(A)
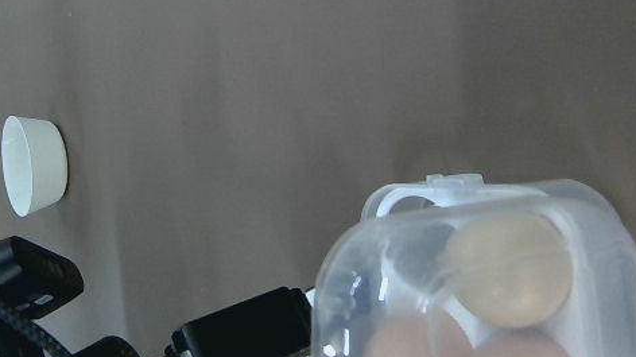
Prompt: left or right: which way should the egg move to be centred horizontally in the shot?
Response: left

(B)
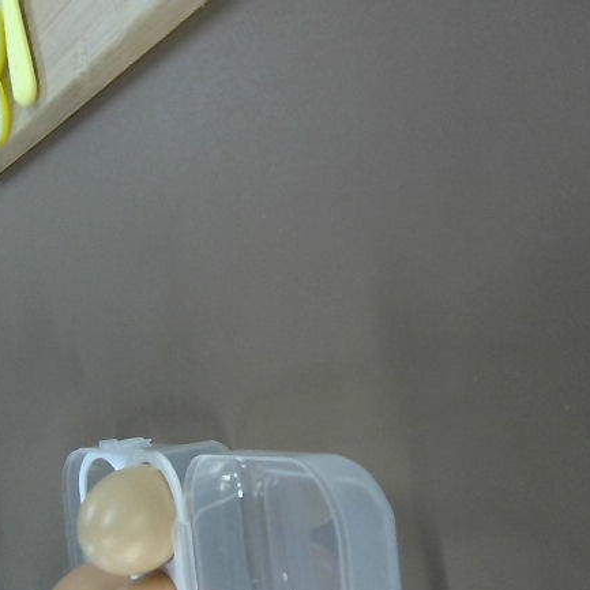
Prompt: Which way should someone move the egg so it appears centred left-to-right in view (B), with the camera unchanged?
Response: right

